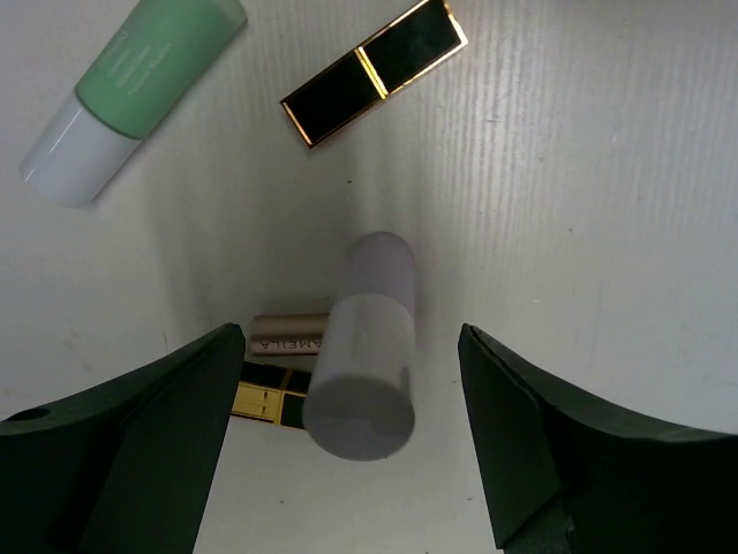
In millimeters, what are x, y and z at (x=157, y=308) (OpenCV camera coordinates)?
(-113, 13, 240)

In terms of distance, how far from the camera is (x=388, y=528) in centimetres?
28.3

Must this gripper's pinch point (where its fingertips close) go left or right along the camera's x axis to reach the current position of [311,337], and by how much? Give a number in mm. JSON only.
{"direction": "left", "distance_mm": 22}

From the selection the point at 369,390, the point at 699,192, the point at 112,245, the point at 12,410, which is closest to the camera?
the point at 369,390

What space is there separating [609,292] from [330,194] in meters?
0.146

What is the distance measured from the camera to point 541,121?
0.652 feet

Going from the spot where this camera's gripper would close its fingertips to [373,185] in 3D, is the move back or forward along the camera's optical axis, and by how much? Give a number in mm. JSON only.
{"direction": "forward", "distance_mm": 63}

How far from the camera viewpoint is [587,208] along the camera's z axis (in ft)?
0.689

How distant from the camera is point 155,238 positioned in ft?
0.743

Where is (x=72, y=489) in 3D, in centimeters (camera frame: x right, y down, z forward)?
(-4.2, 2.9, 6.4)

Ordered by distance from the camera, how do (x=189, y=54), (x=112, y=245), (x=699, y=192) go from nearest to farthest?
(x=189, y=54), (x=699, y=192), (x=112, y=245)

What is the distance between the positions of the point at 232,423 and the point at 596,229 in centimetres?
22.1

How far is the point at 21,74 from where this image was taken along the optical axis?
0.204 meters

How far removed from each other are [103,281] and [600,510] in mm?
247

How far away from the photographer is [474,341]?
0.427 ft

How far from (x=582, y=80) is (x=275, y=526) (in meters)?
0.303

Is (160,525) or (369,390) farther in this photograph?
(369,390)

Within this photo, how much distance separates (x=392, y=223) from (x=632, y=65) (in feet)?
0.401

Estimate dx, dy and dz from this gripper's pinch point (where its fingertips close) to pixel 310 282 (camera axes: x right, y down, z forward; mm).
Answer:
(-23, -17, 80)

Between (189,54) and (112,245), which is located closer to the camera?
(189,54)

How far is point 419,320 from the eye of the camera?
23.4 cm

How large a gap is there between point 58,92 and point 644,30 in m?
0.259

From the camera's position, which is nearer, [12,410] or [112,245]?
[112,245]

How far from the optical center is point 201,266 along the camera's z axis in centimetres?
23.0

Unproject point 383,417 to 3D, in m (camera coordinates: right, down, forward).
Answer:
(0.004, 0.035, 0.119)

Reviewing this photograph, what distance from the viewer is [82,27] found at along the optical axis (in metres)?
0.196

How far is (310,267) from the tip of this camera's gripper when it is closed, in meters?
0.085
